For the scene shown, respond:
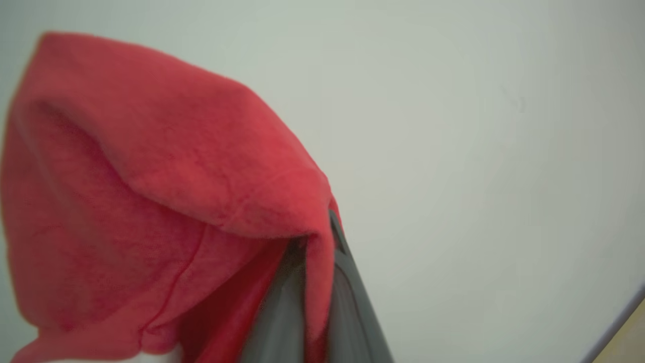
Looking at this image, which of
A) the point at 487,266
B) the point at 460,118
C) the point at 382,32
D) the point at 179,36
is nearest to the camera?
the point at 179,36

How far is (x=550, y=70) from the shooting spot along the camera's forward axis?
33.3 cm

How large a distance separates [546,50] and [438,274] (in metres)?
0.35

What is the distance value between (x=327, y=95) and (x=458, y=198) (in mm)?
234

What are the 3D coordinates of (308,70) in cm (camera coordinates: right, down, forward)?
(-1.5, -14.3, 27.0)

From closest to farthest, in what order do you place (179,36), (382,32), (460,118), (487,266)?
(179,36) → (382,32) → (460,118) → (487,266)

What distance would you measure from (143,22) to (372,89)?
0.24 m

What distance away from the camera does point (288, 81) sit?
0.27 meters

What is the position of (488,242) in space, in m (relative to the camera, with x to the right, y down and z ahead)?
(0.265, 0.067, 0.386)

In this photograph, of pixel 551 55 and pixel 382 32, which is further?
pixel 551 55

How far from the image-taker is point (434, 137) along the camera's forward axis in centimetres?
31.9

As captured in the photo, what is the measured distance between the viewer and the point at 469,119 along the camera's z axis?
0.32 metres

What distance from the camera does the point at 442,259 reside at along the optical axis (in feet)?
1.25

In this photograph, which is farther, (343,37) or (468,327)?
(468,327)

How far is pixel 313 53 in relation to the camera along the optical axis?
26.6 centimetres

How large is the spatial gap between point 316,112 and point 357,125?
0.05m

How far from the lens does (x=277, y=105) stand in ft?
0.91

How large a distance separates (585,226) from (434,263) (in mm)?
323

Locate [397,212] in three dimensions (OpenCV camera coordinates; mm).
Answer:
(105, 16, 341)

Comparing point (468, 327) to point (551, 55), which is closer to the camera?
point (551, 55)

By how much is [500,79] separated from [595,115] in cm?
25.9

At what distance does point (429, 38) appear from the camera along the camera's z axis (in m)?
0.28

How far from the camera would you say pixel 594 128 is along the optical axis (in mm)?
402
